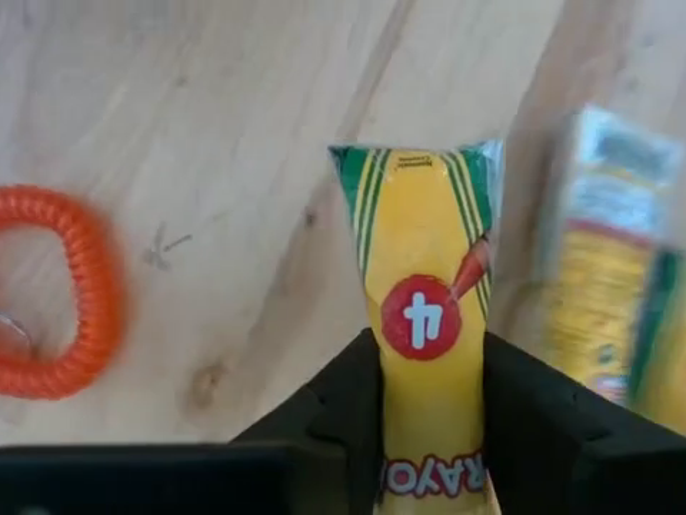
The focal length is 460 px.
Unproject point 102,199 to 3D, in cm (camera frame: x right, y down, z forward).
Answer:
(-6.6, -1.6, 13.4)

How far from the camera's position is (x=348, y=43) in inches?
5.50

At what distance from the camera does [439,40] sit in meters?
0.143

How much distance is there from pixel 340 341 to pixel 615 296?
0.255 feet

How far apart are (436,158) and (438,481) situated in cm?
5.8

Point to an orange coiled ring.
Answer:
[23, 306]

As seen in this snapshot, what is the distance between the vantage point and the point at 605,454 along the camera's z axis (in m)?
0.050

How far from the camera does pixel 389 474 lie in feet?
0.271

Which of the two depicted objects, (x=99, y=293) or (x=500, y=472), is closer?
(x=500, y=472)

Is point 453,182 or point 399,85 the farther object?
point 399,85

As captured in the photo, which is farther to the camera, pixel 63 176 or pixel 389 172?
pixel 63 176

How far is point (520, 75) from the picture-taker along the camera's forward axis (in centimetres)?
14.6

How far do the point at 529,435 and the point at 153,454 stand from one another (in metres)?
0.054

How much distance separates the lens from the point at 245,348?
0.139 meters

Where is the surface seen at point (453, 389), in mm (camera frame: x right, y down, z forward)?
(20, 24, 82)

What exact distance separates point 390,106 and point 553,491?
0.114 meters

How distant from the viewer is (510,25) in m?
0.145

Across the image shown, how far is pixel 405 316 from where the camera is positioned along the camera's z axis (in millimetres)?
82

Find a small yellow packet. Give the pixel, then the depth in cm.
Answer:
(423, 243), 8.2 cm
